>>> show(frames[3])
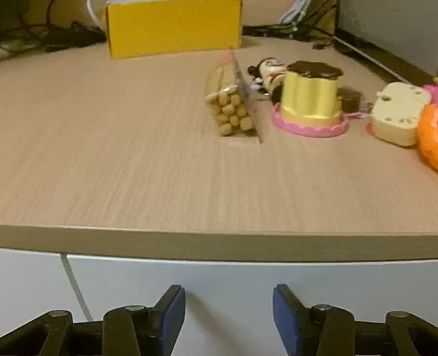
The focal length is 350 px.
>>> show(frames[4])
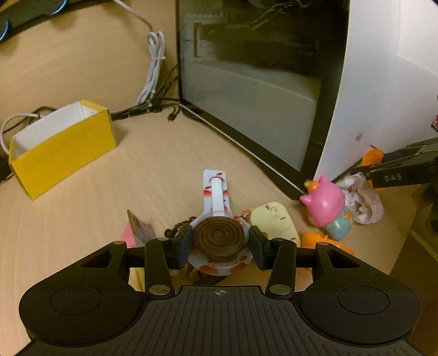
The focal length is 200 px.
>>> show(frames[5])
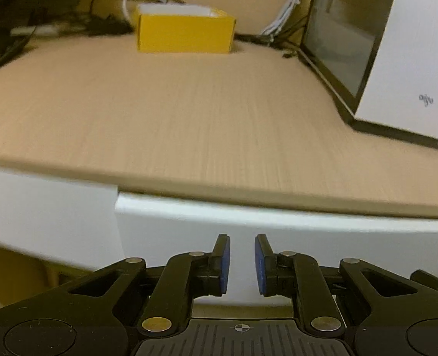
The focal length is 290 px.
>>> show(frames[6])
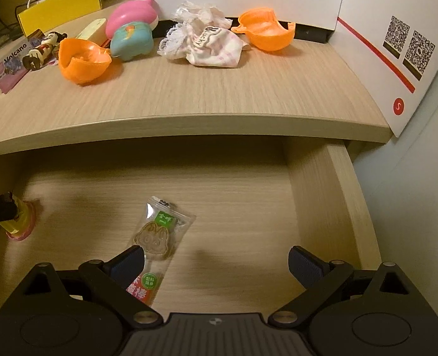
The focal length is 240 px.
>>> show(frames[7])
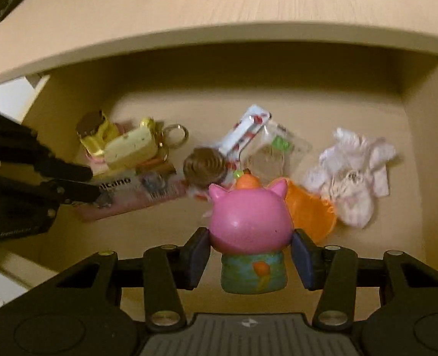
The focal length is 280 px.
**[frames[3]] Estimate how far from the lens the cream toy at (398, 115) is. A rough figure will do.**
22 cm

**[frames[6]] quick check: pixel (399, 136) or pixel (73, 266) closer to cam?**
pixel (399, 136)

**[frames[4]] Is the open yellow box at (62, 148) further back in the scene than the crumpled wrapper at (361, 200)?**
yep

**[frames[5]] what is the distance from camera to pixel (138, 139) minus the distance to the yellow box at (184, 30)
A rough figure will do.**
-19 cm

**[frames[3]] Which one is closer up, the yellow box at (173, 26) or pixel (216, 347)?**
pixel (216, 347)

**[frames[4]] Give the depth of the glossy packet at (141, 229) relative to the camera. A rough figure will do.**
18 cm

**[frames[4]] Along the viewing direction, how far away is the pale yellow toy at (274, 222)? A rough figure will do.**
18 cm

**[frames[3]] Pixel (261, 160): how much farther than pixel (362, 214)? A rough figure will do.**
4 cm

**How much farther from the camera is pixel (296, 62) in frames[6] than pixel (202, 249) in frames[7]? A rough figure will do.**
6 cm

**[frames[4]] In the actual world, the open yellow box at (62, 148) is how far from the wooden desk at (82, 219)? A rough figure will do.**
12 cm

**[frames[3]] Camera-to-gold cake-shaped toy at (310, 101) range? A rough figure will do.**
22 cm

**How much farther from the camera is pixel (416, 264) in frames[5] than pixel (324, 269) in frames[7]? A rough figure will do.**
17 cm

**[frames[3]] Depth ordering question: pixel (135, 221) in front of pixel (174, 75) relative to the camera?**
yep

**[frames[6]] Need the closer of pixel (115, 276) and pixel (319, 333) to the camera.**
pixel (319, 333)

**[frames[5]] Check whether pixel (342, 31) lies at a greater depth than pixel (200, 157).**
yep

